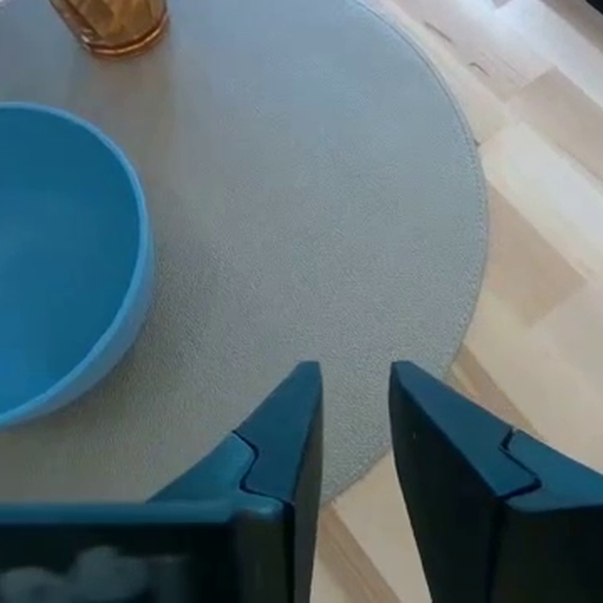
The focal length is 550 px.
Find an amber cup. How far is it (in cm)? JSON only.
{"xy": [119, 25], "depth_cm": 32.5}
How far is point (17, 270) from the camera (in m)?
0.29
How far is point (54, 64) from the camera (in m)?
0.35
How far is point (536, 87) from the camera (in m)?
0.33
